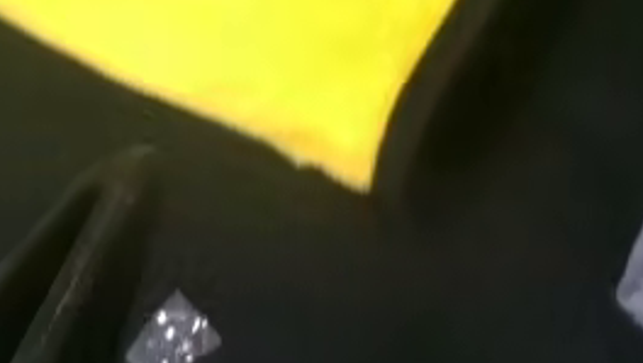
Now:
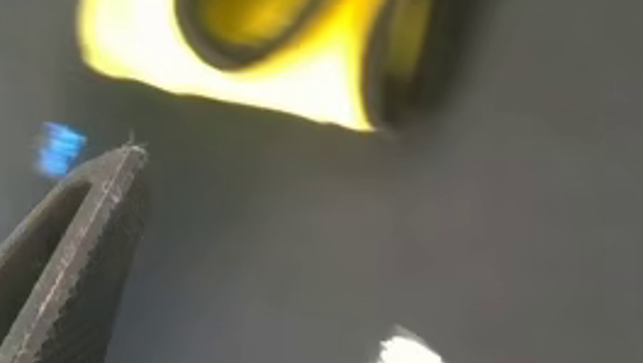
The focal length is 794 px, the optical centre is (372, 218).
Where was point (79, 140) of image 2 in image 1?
out of view
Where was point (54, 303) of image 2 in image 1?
on the gripper
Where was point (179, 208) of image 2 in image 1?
out of view
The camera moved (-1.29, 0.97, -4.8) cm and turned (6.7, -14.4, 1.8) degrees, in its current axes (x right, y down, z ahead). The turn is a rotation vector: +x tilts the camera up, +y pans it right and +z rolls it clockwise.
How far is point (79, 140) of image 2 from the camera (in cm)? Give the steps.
In image 1: out of view, so can't triangulate
Estimated depth ~ 37.3 cm
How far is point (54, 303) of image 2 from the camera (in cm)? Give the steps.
In image 1: it moves with the camera, so can't triangulate
Estimated depth ~ 9.4 cm
